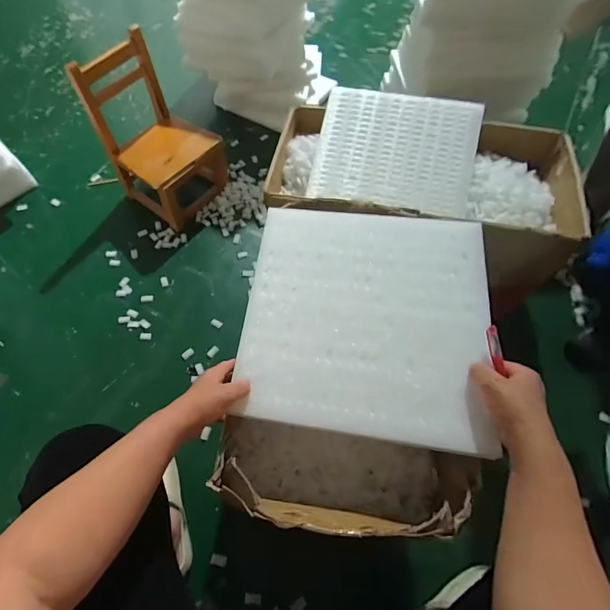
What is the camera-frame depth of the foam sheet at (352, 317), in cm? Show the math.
Edges: (238, 343), (487, 343)
True span across the line of sight ~ 35.0 cm
Apparent span = 487 - 238 = 249 px
Focal length ~ 400 px
Distance = focal length * true span / apparent span = 400 * 35.0 / 249 = 56.2 cm
